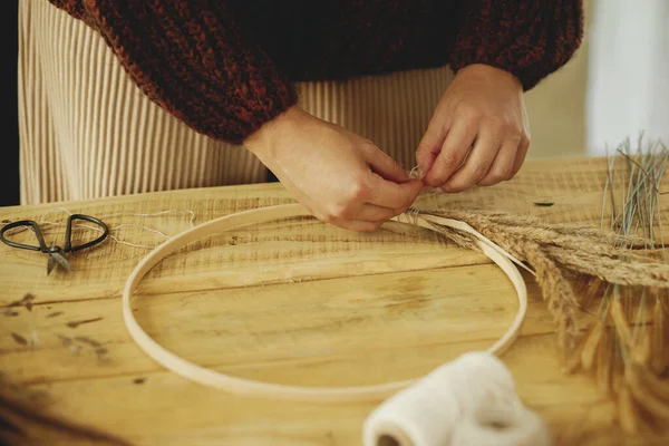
Q1. how long is the thing, the embroidery hoop @ (275,388)
(Unit: millimeters) Digits only.
A1. 300

Q2. Camera distance of the embroidery hoop @ (275,388)? (Unit: millimeters) Digits only.
A2. 693

